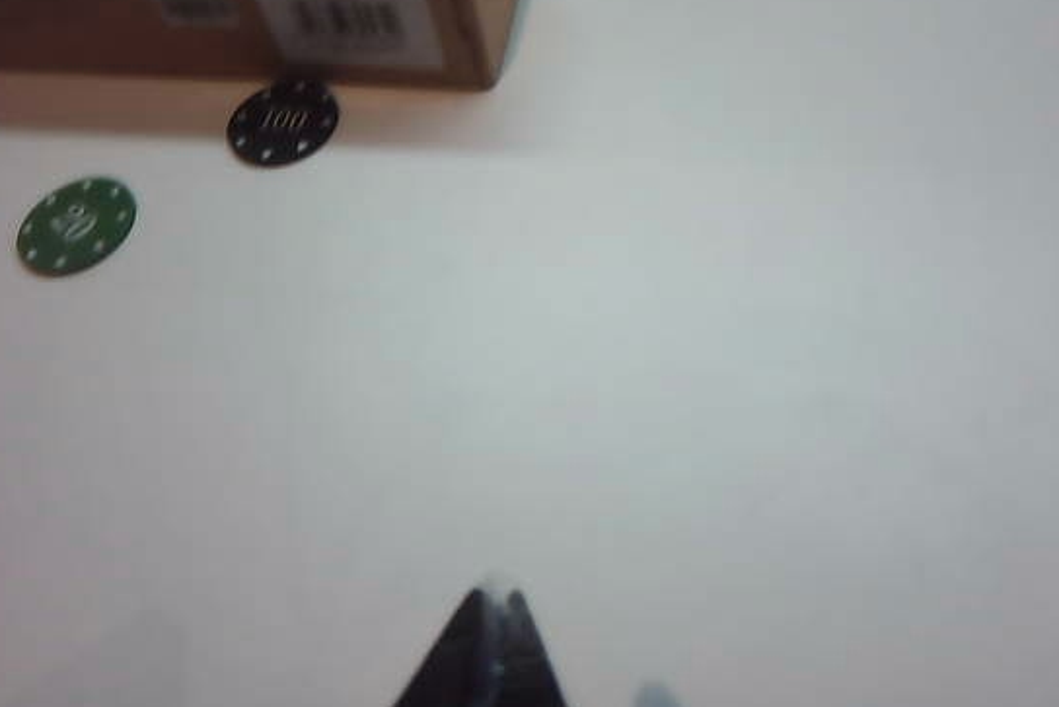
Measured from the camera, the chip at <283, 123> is twelve inches away.
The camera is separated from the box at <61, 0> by twelve inches.
